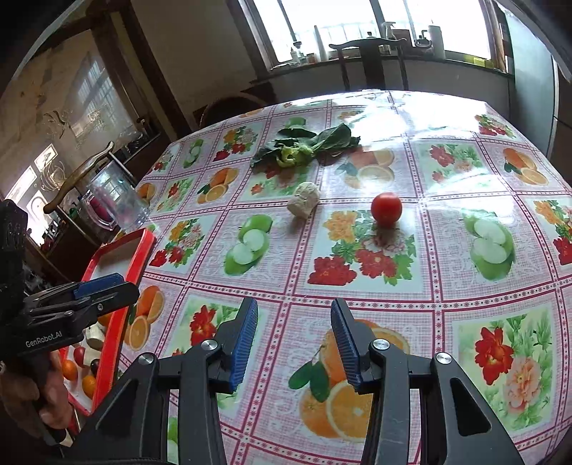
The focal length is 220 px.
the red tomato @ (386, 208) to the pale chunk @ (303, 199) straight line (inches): 3.4
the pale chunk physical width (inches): 1.1
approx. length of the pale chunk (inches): 1.6
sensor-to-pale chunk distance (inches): 9.0
